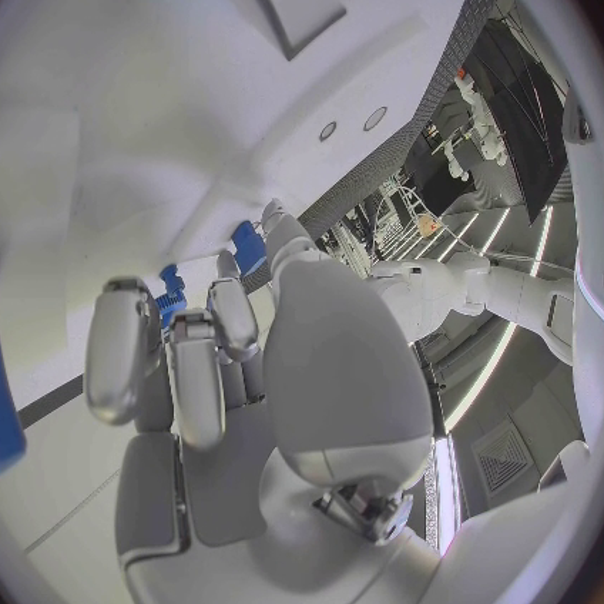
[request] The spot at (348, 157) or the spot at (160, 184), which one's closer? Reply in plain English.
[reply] Between the spot at (160, 184) and the spot at (348, 157), the one more in the foreground is the spot at (160, 184).
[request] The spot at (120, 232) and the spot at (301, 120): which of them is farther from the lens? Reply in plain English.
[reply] From the camera's viewpoint, the farther of the spot at (120, 232) and the spot at (301, 120) is the spot at (301, 120).
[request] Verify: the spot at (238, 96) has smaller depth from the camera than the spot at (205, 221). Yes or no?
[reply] Yes.
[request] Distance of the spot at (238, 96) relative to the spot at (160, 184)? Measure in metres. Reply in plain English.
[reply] As the crow flies, the spot at (160, 184) to the spot at (238, 96) is 0.04 metres.
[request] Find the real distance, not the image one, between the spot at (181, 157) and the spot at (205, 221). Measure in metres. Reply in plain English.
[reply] The spot at (181, 157) and the spot at (205, 221) sit about 0.05 metres from each other.
